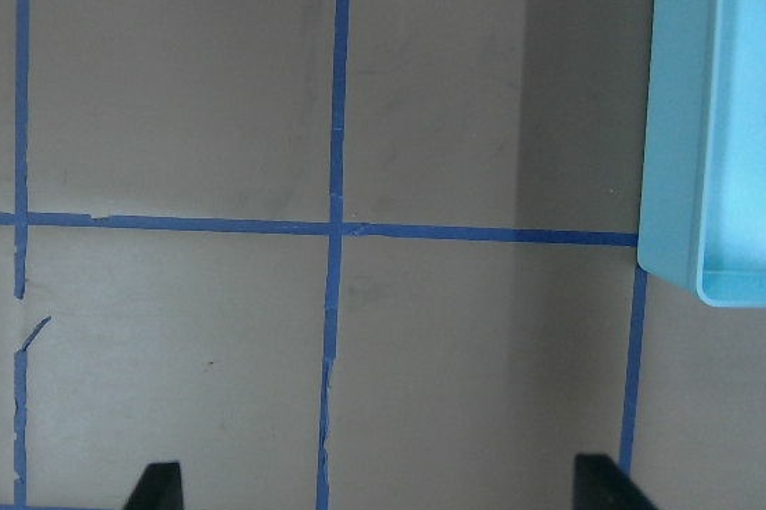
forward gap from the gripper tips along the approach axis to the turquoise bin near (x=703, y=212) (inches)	9.5
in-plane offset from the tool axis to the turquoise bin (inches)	right: 8.7 / up: 2.1
